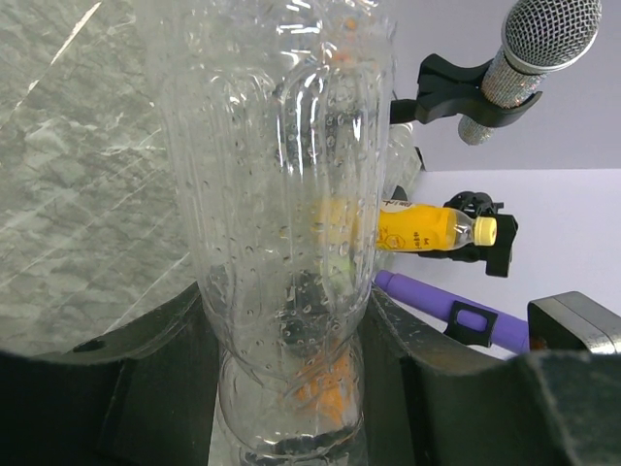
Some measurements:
Looking at this frame, how far are the fingertips from the bottle near (410, 227)? Use a full sentence. -> Distance from the claw tips to the bottle near (410, 227) is estimated at 30.6 cm.
Along the approach axis only, how far from the fingertips to the grey microphone? Use a full sentence. -> Ignoring sideways offset, the grey microphone is ahead of the fingertips along the gripper's pointing direction by 15.0 cm.
Which way should the end effector shift to line up with the grey microphone, left or right? Use a full sentence. -> From the hand's current position, the grey microphone is to the right.
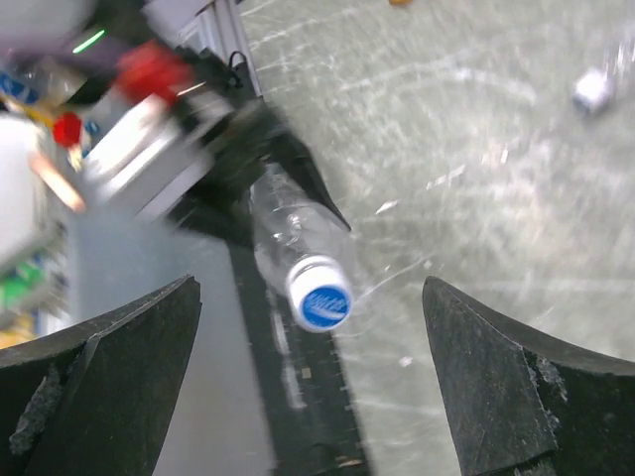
Looking at this frame, how far are the fingertips from the bottle near (305, 255)? Use a full sentence. -> Distance from the claw tips to the bottle near (305, 255) is estimated at 6.0 cm.
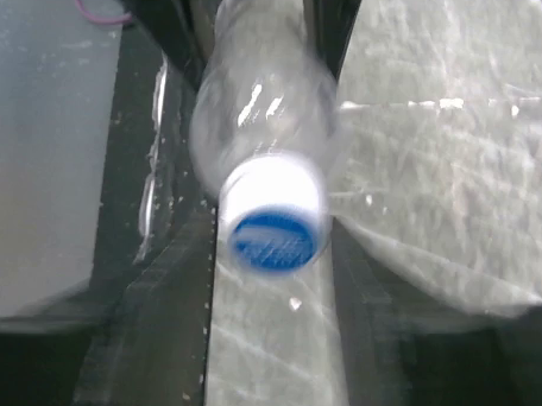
Looking at this frame, how far are the fingertips from the white cap near (272, 196)? Use a full sentence. -> Distance from the claw tips to the white cap near (272, 196) is estimated at 2.6 cm.
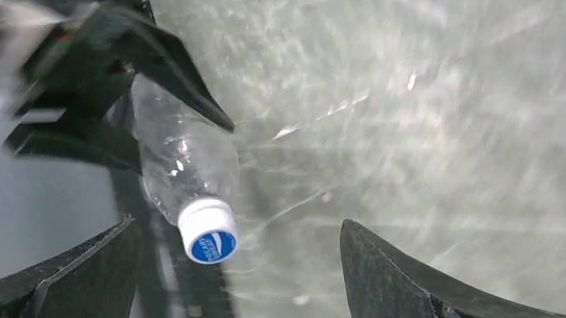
Looking at this frame, how far are the fingertips from the bottle near (188, 153)? Use a full sentence. -> Distance from the claw tips to the bottle near (188, 153) is estimated at 11.0 cm.
